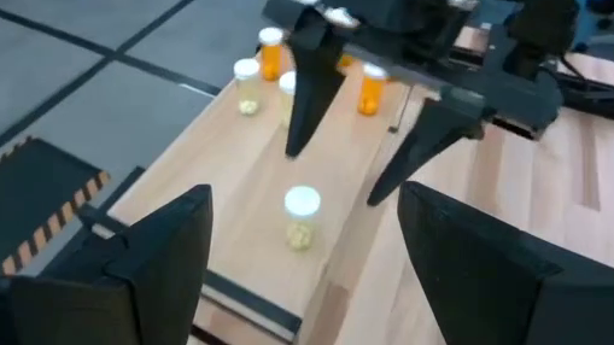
lateral gap to the yellowish bottle at (247, 66):
3 centimetres left
tool tip to the yellowish bottle at (247, 66) along axis:
31 centimetres
